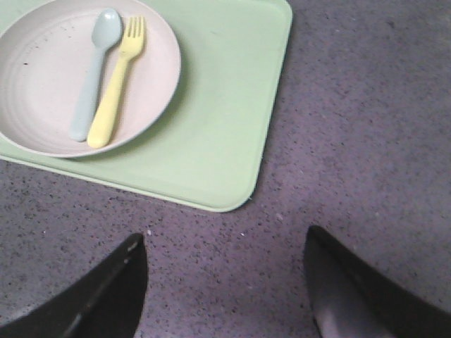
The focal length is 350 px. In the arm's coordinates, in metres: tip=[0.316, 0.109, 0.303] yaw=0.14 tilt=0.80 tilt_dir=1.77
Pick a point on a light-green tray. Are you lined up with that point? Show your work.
Light-green tray: at (196, 158)
Going straight down, the gripper lands at: (247, 296)
Error right in the image ≈ -0.043 m
Error up in the image ≈ 0.124 m
Image right, in the arm's axes = (cos(yaw), sin(yaw)) = (cos(0.14), sin(0.14)) = (0.990, 0.140)
Image up, in the arm's axes = (-sin(yaw), cos(yaw)) = (-0.140, 0.990)
Move = error right × image right + error up × image up = -0.043 × (0.990, 0.140) + 0.124 × (-0.140, 0.990) = (-0.060, 0.117) m
New position = tip + move = (0.316, 0.109) + (-0.060, 0.117) = (0.256, 0.226) m
Distance to move = √((-0.060)² + 0.117²) = 0.131 m
Lined up (within 0.02 m)? 0.131 ≥ 0.02, so no
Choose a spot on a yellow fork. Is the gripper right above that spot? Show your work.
Yellow fork: at (99, 135)
Going straight down, the gripper lands at: (247, 296)
Error right in the image ≈ -0.131 m
Error up in the image ≈ 0.144 m
Image right, in the arm's axes = (cos(yaw), sin(yaw)) = (cos(0.14), sin(0.14)) = (0.990, 0.140)
Image up, in the arm's axes = (-sin(yaw), cos(yaw)) = (-0.140, 0.990)
Move = error right × image right + error up × image up = -0.131 × (0.990, 0.140) + 0.144 × (-0.140, 0.990) = (-0.150, 0.124) m
New position = tip + move = (0.316, 0.109) + (-0.150, 0.124) = (0.166, 0.233) m
Distance to move = √((-0.150)² + 0.124²) = 0.195 m
Lined up (within 0.02 m)? 0.195 ≥ 0.02, so no
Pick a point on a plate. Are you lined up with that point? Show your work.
Plate: at (46, 47)
Going straight down, the gripper lands at: (247, 296)
Error right in the image ≈ -0.208 m
Error up in the image ≈ 0.260 m
Image right, in the arm's axes = (cos(yaw), sin(yaw)) = (cos(0.14), sin(0.14)) = (0.990, 0.140)
Image up, in the arm's axes = (-sin(yaw), cos(yaw)) = (-0.140, 0.990)
Move = error right × image right + error up × image up = -0.208 × (0.990, 0.140) + 0.260 × (-0.140, 0.990) = (-0.242, 0.228) m
New position = tip + move = (0.316, 0.109) + (-0.242, 0.228) = (0.074, 0.337) m
Distance to move = √((-0.242)² + 0.228²) = 0.332 m
Lined up (within 0.02 m)? 0.332 ≥ 0.02, so no
